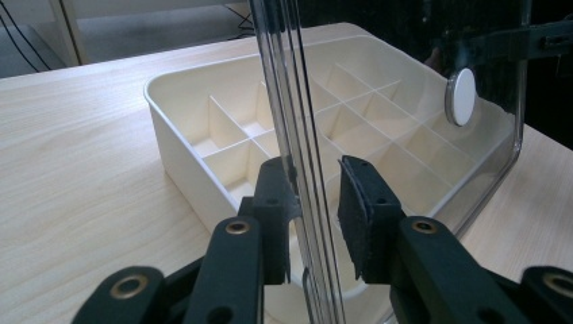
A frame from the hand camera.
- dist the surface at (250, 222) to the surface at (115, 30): 198.0 centimetres
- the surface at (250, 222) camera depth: 7.2 centimetres
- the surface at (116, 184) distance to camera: 23.2 centimetres
